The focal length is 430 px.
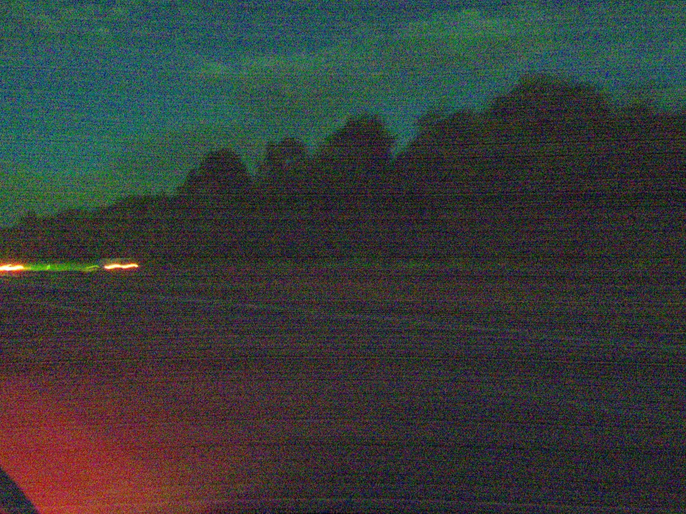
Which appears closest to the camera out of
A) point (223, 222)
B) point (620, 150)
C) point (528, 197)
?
point (620, 150)

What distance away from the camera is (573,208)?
102 feet

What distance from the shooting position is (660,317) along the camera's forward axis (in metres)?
7.90

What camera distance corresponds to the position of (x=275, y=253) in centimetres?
5227

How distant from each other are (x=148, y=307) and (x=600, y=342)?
42.1 ft

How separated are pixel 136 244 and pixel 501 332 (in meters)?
68.1

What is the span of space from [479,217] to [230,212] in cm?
2995

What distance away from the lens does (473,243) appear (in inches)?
1311

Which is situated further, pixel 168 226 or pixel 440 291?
pixel 168 226

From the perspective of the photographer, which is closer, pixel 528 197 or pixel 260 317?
pixel 260 317

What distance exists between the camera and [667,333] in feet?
25.3

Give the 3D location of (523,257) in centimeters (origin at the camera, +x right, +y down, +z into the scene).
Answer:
(1363, 4, 3280)

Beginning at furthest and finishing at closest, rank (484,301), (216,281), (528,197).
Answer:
(528,197), (216,281), (484,301)

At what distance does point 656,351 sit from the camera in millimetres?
6466

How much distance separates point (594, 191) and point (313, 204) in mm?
22971

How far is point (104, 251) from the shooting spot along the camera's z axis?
251 feet

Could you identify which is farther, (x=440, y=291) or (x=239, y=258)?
(x=239, y=258)

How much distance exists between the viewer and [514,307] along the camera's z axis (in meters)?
9.53

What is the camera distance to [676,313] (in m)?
7.78

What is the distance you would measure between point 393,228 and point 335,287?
32519 mm

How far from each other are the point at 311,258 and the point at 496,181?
20250 millimetres

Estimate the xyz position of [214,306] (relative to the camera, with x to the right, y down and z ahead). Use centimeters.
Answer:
(-424, 158, 1397)

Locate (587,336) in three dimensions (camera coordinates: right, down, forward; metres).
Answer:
(4.33, 1.38, 7.75)
